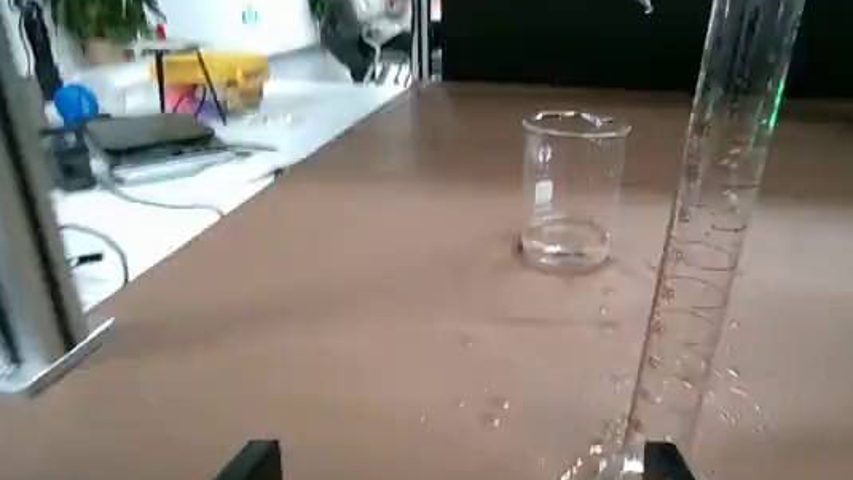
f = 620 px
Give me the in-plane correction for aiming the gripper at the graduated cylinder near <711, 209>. 3.2in to the right and 2.2in up
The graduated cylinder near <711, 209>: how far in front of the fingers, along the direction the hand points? Approx. 2.7in
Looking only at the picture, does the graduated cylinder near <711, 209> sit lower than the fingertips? No
